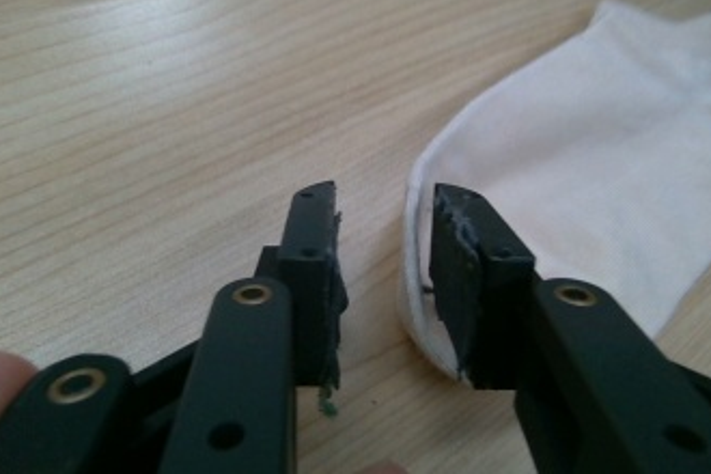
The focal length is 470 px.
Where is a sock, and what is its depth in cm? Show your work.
Pixel: (634, 160)
Edges: (509, 75), (679, 300)
Span in the image = sqrt((679 - 509)^2 + (300 - 75)^2) = 282 px
Real span: about 7.8 cm
Distance = focal length * real span / span in the image = 470 * 7.8 / 282 = 13.0 cm
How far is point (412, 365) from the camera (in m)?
0.109
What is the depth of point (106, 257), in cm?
11.0
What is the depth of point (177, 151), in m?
0.127
